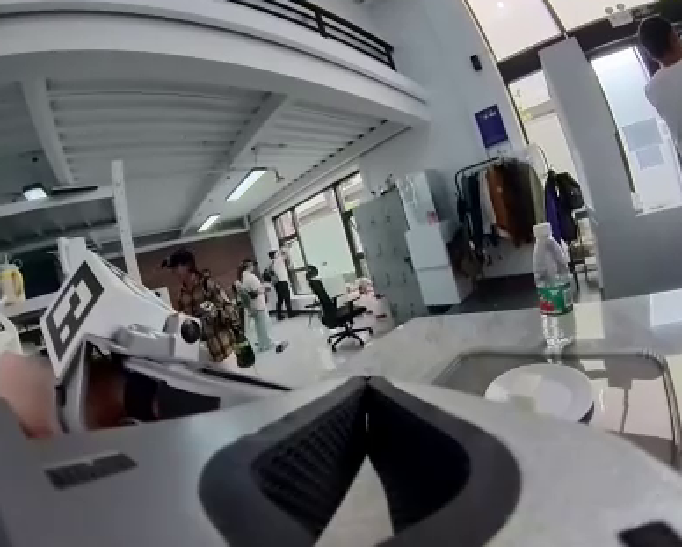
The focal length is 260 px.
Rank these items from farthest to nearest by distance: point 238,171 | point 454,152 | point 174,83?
point 238,171, point 454,152, point 174,83

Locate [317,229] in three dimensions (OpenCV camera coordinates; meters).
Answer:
(-0.500, -0.908, 5.403)

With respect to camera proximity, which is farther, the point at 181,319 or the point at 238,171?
the point at 238,171

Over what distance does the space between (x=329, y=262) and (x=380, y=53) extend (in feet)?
12.653

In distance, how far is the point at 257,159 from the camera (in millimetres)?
3594

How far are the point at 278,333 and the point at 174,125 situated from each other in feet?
12.407

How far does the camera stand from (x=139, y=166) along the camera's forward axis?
2.646m

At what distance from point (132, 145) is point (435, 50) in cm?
383.9

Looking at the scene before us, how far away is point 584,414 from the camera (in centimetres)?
24.4

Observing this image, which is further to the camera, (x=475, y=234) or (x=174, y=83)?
(x=475, y=234)

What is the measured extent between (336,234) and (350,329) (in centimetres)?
209.6

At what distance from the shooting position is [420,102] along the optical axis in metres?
3.002

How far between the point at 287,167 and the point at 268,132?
4.437 feet

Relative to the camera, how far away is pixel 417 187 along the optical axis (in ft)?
9.770

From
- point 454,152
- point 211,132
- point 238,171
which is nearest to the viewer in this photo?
point 211,132

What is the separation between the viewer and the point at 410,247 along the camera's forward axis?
3.202 meters

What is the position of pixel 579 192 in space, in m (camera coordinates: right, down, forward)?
(2.298, -0.727, 1.880)

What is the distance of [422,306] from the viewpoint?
3368mm

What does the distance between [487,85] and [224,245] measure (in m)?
5.515

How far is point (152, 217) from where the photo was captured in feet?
14.751

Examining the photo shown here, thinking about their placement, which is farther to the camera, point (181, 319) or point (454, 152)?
point (454, 152)

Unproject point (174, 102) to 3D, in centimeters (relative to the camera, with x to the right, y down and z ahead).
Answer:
(-152.3, -145.9, 186.9)

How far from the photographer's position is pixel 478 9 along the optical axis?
2.126 m
